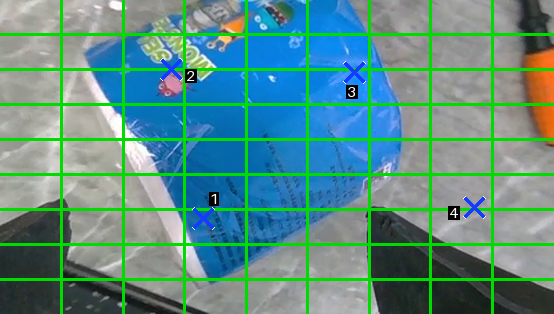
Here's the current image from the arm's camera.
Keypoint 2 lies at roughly 176 mm from the camera.
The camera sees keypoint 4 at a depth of 361 mm.
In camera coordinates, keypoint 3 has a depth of 190 mm.
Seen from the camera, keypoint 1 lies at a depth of 179 mm.
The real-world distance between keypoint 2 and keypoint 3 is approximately 67 mm.
